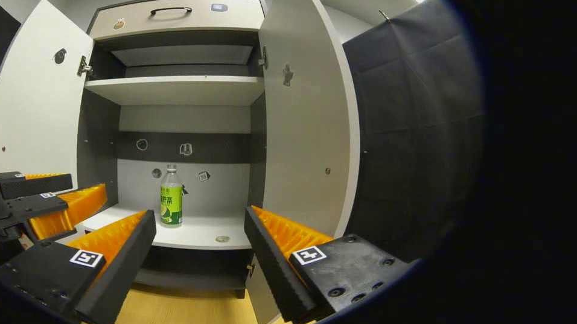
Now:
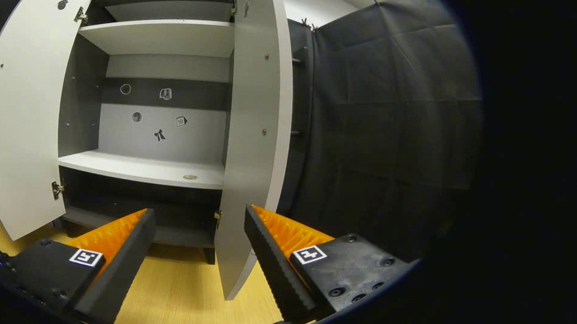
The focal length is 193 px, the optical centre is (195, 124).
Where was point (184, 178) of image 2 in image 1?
[217, 241]
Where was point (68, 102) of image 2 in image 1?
[83, 166]
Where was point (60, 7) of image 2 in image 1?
[58, 60]
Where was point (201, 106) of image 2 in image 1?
[224, 160]
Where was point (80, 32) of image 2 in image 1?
[86, 88]
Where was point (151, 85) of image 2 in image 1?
[170, 140]
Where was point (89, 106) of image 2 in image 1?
[105, 163]
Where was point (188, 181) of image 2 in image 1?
[221, 244]
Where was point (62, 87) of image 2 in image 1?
[75, 154]
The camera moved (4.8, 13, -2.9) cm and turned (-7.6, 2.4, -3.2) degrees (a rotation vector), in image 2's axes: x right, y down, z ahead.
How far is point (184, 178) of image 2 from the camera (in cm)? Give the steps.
Match in image 1: (217, 241)
Lens distortion: too large to triangulate
Depth ≈ 47.0 cm
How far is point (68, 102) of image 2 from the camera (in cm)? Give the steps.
Match in image 1: (83, 166)
Lens distortion: too large to triangulate
Depth ≈ 48.8 cm
